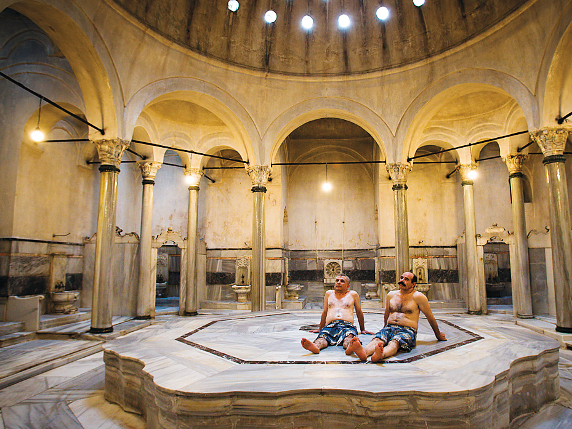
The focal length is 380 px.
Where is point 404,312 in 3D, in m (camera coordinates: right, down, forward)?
(1.66, 1.36, 5.10)

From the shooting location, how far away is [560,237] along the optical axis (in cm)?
761

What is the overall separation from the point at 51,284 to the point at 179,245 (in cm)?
352

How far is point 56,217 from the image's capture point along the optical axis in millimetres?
11645

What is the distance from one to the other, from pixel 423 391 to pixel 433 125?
10415 millimetres

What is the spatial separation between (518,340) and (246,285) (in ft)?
31.2

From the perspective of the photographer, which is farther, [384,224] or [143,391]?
[384,224]

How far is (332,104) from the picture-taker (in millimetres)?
11458

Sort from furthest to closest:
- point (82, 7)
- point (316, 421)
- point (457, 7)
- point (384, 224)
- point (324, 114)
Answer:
1. point (384, 224)
2. point (324, 114)
3. point (457, 7)
4. point (82, 7)
5. point (316, 421)

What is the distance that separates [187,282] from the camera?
464 inches

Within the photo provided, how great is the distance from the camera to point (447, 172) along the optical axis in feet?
46.1

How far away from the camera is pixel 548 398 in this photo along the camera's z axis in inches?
179

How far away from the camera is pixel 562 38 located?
23.2ft

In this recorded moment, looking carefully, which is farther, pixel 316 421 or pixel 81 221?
pixel 81 221

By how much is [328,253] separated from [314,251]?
60 centimetres

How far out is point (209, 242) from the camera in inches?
594

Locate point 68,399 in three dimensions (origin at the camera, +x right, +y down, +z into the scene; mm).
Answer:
(-2902, 2491, 5326)

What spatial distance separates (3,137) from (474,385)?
11.7m

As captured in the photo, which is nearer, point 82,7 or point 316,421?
point 316,421

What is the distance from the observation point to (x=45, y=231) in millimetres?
11249

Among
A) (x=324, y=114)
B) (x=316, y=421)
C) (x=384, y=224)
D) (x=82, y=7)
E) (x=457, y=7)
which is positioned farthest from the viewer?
(x=384, y=224)

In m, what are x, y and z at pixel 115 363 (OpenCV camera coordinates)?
(-2.26, 2.00, 5.24)

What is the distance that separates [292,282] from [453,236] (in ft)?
21.4
